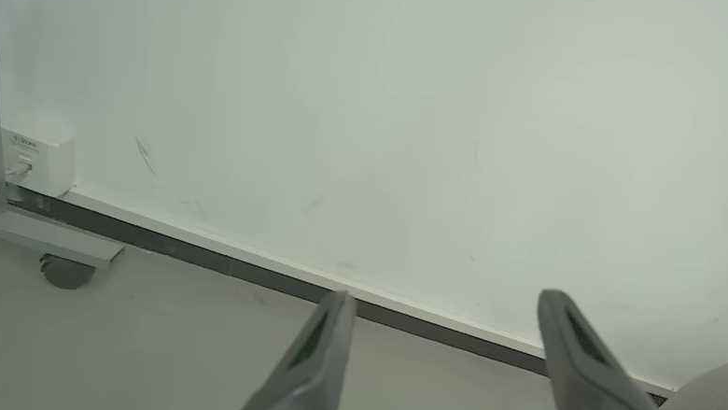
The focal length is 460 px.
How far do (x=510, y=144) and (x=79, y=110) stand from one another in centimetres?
64.1

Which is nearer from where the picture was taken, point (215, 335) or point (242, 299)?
point (215, 335)

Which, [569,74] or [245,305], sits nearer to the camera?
[569,74]

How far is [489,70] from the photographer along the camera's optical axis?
638mm

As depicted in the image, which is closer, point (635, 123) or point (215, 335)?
point (635, 123)

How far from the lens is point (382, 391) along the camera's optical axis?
0.71m

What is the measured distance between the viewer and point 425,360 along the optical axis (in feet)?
2.60

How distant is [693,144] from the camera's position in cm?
62.5

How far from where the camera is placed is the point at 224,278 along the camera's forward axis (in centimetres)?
83.4

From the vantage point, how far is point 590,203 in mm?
688

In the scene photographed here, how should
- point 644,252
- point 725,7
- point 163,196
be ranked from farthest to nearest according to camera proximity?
point 163,196, point 644,252, point 725,7

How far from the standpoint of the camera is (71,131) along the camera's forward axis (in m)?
0.77

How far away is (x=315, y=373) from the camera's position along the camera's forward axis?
0.08 meters

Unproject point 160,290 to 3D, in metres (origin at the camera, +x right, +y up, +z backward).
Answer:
(-0.322, -0.139, -0.769)

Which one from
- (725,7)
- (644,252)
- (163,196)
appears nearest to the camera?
(725,7)

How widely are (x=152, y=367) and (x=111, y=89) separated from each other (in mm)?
403

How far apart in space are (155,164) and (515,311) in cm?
65.0

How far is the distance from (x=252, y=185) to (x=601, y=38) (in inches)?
21.75

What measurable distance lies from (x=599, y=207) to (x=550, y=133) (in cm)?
15.2

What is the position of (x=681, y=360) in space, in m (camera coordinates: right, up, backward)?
(0.626, -0.301, -0.783)

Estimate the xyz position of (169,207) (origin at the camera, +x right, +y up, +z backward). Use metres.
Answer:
(-0.315, -0.008, -0.807)

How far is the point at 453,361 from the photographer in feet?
2.65

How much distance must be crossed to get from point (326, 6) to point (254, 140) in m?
0.22
